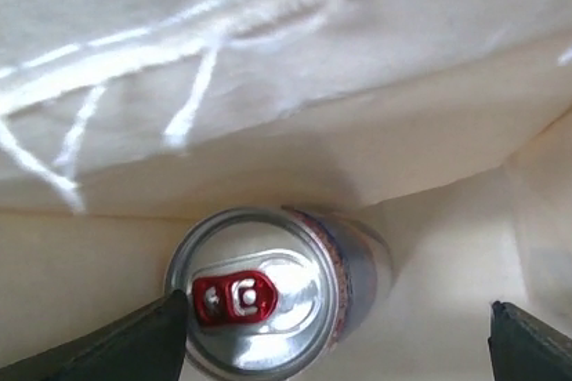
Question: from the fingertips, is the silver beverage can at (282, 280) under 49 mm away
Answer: yes

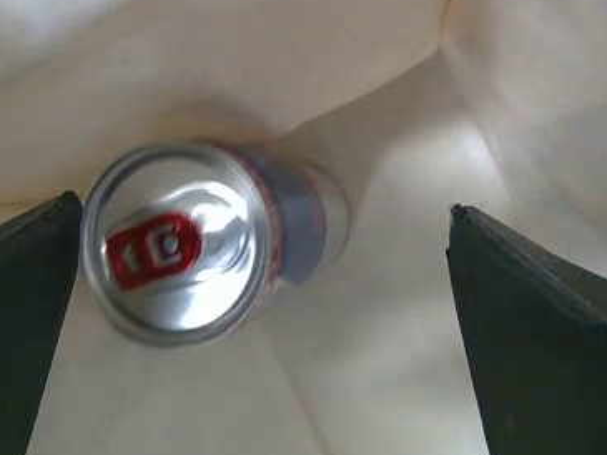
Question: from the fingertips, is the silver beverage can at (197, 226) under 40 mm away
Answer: yes

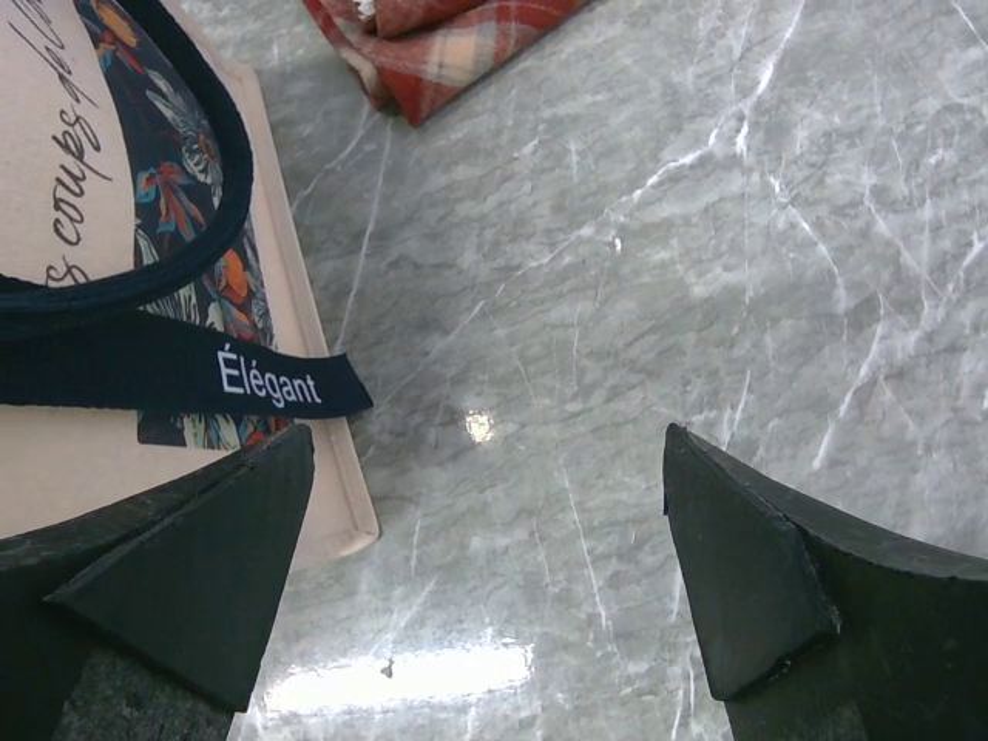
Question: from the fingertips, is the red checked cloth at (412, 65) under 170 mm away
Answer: no

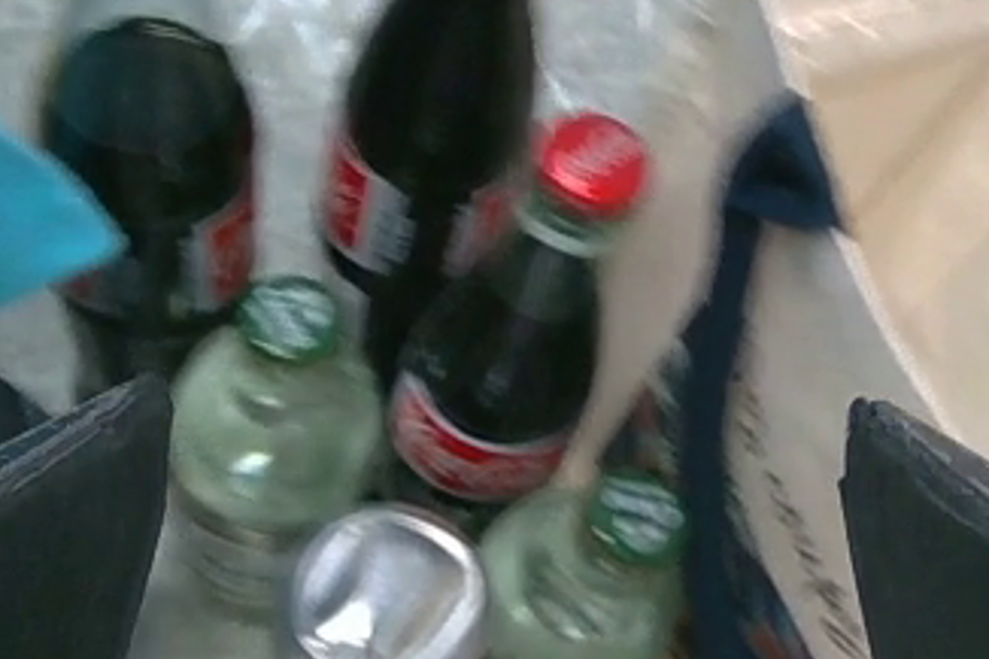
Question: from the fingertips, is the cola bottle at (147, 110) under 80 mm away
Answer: no

